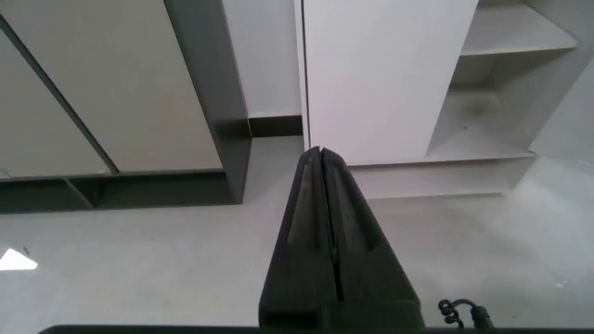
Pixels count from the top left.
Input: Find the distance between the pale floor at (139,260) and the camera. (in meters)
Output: Around 0.645 meters.
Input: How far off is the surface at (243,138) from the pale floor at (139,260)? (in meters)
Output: Roughly 0.367 meters.
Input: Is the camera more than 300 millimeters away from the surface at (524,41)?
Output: yes
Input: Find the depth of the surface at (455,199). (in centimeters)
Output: Somewhere near 69.4 centimeters.
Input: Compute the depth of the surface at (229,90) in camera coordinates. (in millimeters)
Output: The surface at (229,90) sits about 671 millimeters away.
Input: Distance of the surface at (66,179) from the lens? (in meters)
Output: Roughly 0.649 meters.
